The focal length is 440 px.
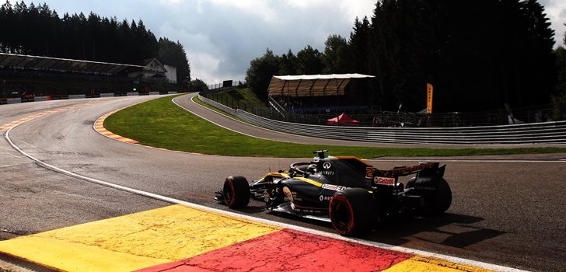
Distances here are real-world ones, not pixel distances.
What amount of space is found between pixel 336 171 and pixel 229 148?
2027 cm

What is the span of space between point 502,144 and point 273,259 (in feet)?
66.5

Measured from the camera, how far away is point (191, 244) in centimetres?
659

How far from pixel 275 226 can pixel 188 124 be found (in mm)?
39187

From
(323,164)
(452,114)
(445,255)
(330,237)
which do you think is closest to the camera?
(445,255)

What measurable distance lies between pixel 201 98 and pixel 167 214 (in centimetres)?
6470

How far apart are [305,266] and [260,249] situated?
3.22 ft

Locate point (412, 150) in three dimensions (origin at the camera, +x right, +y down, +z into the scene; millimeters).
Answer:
(6185, 687, 20922)

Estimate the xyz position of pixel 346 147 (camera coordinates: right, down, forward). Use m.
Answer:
(3.55, 0.63, 24.55)

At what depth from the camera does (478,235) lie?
6.15 metres

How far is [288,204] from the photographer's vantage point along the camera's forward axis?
8.15 metres

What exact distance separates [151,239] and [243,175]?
6.77 m

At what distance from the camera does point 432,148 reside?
21.7 m

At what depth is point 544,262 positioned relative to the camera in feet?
16.1

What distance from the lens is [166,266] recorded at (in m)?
5.57

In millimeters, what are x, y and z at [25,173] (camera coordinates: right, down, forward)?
(-8682, 1270, 14750)

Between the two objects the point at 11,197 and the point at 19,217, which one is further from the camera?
the point at 11,197

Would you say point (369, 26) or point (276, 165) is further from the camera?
point (369, 26)

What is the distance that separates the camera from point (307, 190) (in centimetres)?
766

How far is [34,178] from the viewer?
45.0 feet

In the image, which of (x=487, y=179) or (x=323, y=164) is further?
(x=487, y=179)

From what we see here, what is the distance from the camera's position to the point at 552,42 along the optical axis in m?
45.8

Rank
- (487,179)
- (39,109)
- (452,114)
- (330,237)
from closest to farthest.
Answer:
(330,237), (487,179), (452,114), (39,109)
